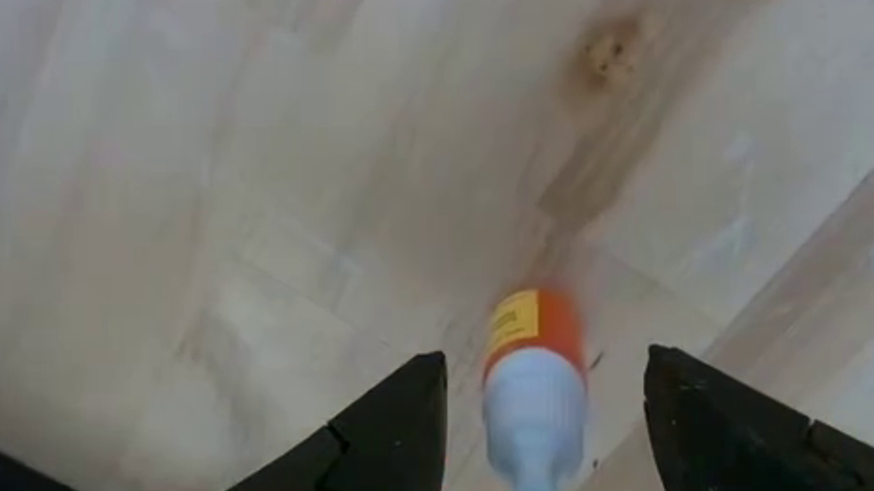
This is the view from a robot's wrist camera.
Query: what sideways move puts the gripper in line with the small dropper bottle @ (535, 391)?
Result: Left 2 mm
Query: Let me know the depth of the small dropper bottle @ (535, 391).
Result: 100 mm
